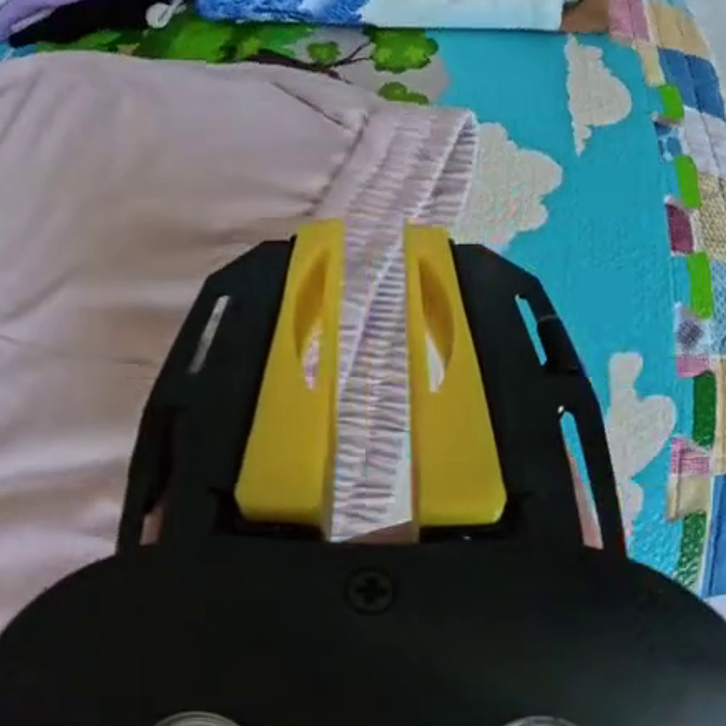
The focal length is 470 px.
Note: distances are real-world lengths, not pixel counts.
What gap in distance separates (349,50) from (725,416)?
0.42m

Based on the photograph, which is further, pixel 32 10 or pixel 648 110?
pixel 32 10

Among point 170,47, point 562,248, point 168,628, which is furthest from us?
point 170,47

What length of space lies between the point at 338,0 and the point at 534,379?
0.41m

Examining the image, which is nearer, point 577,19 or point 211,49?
point 577,19

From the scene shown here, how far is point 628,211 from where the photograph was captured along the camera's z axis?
277mm

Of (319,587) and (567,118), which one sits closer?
(319,587)

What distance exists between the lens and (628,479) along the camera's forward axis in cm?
24.1

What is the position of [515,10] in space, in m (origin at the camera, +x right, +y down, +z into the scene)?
(0.133, -0.289, 0.305)

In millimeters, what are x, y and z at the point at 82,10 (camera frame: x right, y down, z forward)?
(-337, -379, 376)

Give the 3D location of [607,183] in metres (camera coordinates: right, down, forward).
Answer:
(0.173, -0.117, 0.284)

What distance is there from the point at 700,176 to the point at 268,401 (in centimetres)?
38.0

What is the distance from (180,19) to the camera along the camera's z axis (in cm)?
39.8

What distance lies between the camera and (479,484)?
69mm

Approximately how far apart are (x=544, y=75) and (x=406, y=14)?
135 mm

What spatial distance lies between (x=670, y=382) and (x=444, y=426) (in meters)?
0.24

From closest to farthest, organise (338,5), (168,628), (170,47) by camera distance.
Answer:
(168,628), (338,5), (170,47)

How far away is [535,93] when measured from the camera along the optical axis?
312 millimetres

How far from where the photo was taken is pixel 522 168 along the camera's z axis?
0.30m

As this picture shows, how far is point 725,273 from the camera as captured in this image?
274 mm

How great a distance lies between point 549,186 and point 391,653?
310 mm

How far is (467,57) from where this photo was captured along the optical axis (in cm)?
33.4

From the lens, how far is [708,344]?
0.25m
